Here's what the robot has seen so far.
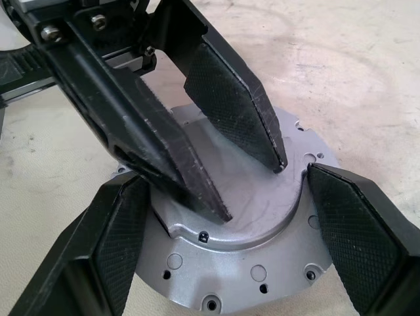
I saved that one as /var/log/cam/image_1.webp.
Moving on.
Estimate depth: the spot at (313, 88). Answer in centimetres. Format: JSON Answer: {"value_cm": 16.7}
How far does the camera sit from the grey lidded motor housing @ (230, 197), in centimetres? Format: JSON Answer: {"value_cm": 8.7}
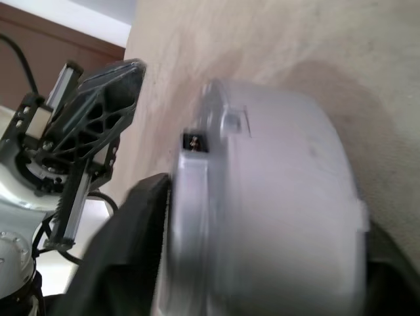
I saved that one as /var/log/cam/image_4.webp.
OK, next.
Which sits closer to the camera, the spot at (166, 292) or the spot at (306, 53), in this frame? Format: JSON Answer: {"value": "spot at (166, 292)"}
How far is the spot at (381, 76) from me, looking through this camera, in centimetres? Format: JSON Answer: {"value_cm": 8.1}
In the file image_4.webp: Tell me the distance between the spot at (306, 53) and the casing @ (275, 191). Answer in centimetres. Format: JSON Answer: {"value_cm": 7.5}
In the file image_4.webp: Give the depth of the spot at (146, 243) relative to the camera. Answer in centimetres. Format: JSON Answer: {"value_cm": 6.8}
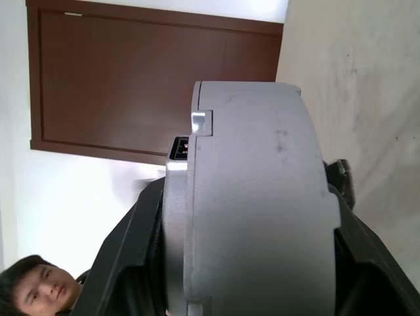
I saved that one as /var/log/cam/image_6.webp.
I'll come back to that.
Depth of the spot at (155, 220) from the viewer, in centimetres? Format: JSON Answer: {"value_cm": 6.8}
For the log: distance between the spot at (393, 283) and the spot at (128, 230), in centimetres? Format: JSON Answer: {"value_cm": 6.3}
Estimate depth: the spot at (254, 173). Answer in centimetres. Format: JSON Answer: {"value_cm": 6.1}
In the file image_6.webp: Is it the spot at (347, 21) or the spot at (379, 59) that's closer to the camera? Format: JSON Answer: {"value": "spot at (379, 59)"}
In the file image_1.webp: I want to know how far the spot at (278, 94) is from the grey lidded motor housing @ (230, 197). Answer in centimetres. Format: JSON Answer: {"value_cm": 10.2}
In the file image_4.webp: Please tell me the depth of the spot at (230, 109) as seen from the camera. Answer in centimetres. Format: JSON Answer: {"value_cm": 7.6}
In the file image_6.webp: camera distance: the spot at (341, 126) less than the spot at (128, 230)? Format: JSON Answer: {"value": false}
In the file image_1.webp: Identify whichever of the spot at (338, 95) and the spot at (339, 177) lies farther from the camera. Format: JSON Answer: {"value": "spot at (338, 95)"}
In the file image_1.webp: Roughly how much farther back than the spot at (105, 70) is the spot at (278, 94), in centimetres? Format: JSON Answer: {"value_cm": 9.8}
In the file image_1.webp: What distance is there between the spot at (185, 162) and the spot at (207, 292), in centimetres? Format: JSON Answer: {"value_cm": 4.0}
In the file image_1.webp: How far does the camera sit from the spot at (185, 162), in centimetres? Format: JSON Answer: {"value_cm": 6.4}
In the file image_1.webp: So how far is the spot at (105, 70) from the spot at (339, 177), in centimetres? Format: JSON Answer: {"value_cm": 7.3}
